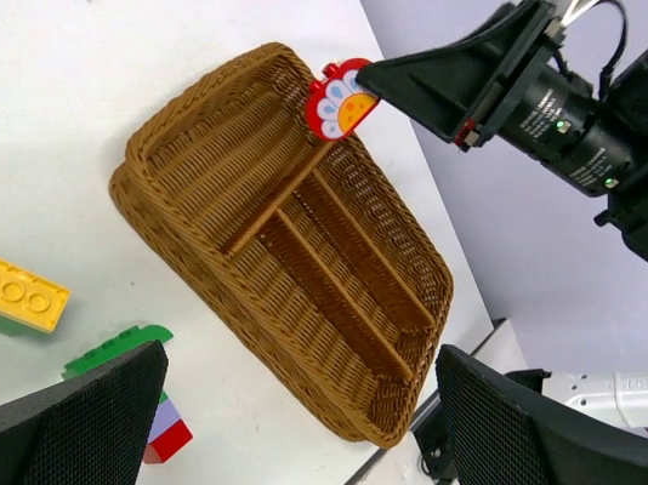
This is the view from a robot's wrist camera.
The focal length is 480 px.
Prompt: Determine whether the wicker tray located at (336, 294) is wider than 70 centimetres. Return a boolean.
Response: false

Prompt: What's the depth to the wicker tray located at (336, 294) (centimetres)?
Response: About 51.1 centimetres from the camera.

